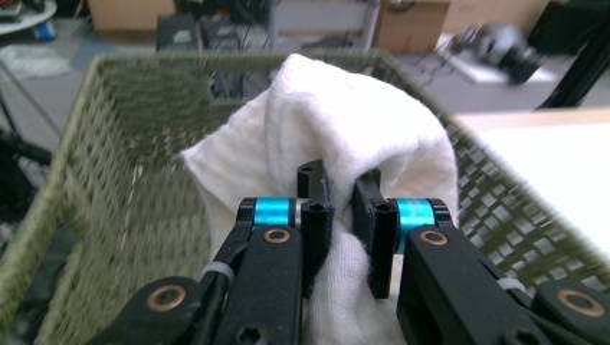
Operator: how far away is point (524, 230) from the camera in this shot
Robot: The depth is 0.176 m.
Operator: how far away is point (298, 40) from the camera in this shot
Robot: The depth is 2.328 m.
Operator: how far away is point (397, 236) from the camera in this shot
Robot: The depth is 0.082 m.
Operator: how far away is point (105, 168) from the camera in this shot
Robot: The depth is 0.234 m.
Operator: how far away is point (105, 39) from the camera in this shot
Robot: The depth is 2.124 m.
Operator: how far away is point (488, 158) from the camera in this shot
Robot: The depth is 0.198 m.
